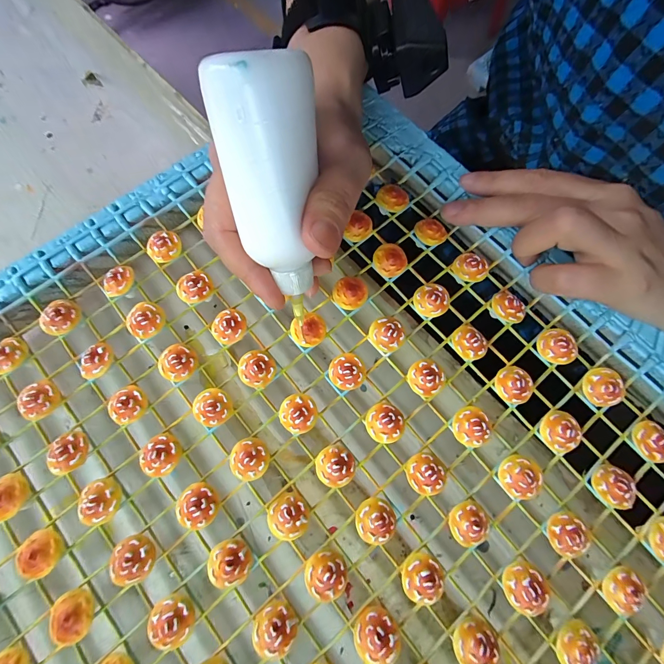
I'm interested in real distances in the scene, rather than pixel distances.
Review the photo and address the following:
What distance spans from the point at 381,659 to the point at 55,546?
0.508ft

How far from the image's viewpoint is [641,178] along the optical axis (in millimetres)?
171

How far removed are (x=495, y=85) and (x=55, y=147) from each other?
37.0 centimetres

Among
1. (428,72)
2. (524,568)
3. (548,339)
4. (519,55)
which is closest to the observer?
(524,568)

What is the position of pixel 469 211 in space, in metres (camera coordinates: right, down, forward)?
(0.082, -0.072, 0.194)

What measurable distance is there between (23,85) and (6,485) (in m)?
0.343

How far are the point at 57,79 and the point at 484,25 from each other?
1.722 m

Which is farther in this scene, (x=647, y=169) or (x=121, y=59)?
(x=121, y=59)

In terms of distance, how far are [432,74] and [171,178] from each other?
180 mm

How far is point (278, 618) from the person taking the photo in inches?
5.71

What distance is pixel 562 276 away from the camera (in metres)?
0.163

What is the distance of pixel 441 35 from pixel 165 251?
0.206 meters

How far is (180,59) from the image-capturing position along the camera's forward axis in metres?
1.422

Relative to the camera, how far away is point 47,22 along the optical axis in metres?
0.311

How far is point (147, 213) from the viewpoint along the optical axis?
20.3cm

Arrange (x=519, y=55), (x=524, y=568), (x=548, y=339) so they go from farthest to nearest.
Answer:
(x=519, y=55)
(x=548, y=339)
(x=524, y=568)

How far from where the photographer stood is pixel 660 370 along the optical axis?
17.7 centimetres

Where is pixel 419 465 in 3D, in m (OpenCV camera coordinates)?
(0.044, 0.067, 0.163)

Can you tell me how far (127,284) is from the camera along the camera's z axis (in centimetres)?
18.5

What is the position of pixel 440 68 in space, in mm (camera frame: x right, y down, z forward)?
(68, -165, 203)

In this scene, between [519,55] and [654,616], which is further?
[519,55]

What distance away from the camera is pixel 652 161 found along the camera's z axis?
0.163 meters

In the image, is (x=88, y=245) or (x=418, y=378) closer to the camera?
(x=418, y=378)
